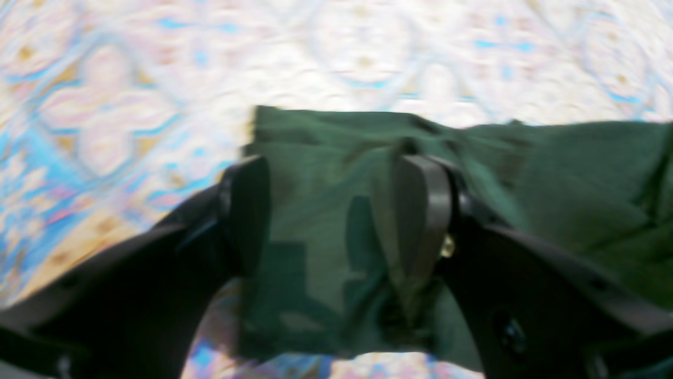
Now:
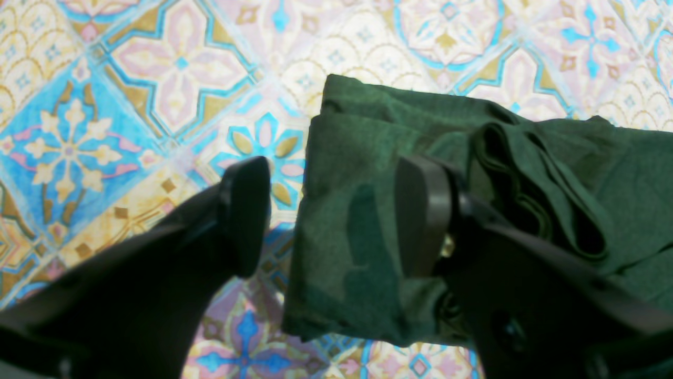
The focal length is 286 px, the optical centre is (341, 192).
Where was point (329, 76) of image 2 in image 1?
[253, 106]
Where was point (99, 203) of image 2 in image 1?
[39, 251]
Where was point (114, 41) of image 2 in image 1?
[41, 96]
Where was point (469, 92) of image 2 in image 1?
[391, 107]
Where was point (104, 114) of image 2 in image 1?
[36, 166]
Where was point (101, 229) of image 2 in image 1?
[45, 275]
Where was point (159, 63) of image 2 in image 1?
[84, 110]
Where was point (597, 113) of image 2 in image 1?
[515, 115]
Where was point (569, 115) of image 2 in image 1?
[489, 118]
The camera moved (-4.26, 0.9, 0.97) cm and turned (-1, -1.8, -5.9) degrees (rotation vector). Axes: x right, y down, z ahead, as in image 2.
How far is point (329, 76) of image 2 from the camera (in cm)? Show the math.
Match in image 1: (253, 106)
Lens distortion: small
With the camera's turn undone = (253, 106) rotated by (1, 1.8, 5.9) degrees = (272, 93)
Shift in x = 272 - 329 = -57 px
Pixels from centre = 272 - 341 = -69 px
Depth = (focal length * move right - pixels from centre * move ahead) / shift = (286 * (-4.26) - (-69) * 0.97) / (-57) = (-1218.36 - (-66.93)) / (-57) = -1151.43 / (-57) = 20.2 cm
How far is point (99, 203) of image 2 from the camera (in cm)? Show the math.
Match in image 1: (39, 251)
Lens distortion: too large to triangulate
Estimated depth ≈ 18.5 cm
